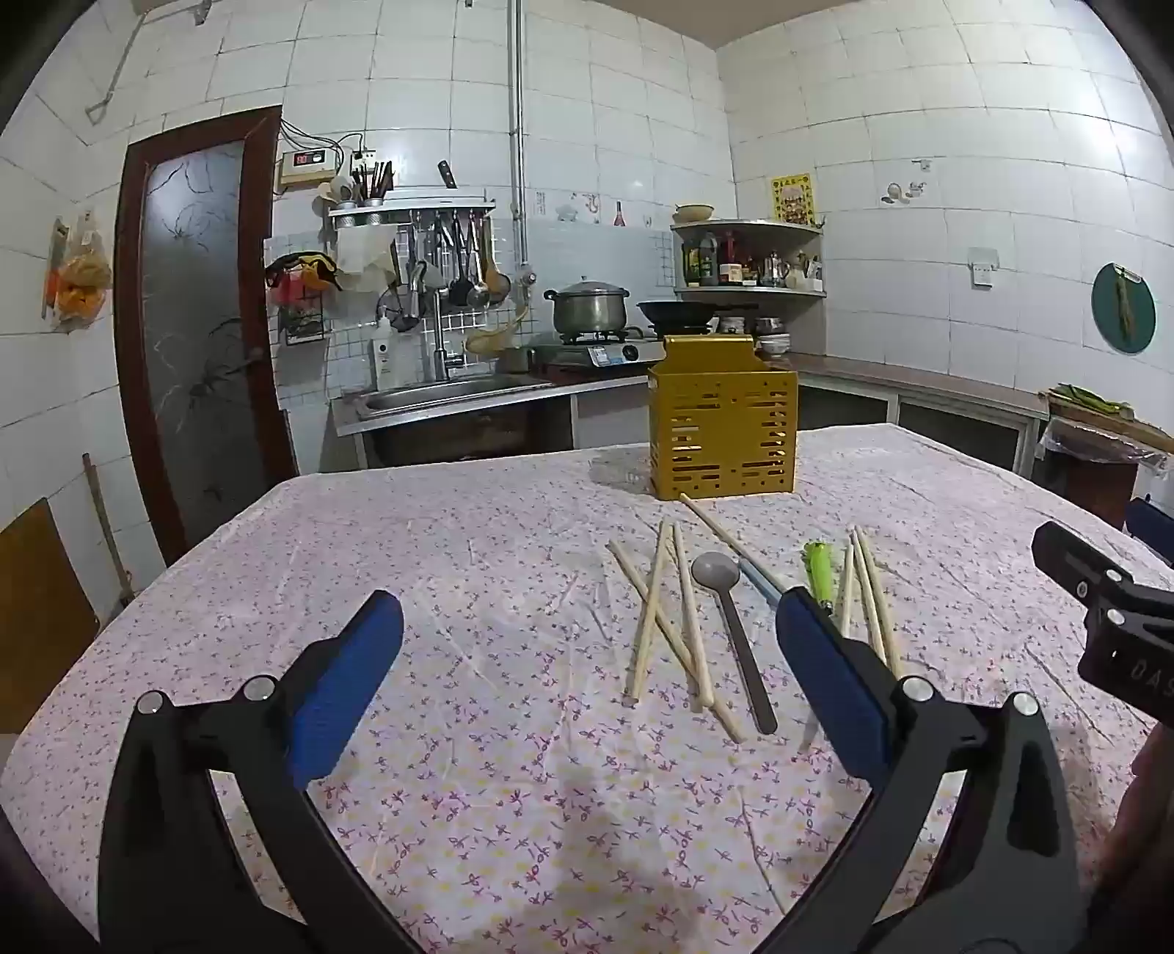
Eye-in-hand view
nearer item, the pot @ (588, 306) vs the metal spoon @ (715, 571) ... the metal spoon
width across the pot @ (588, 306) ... 23.2 cm
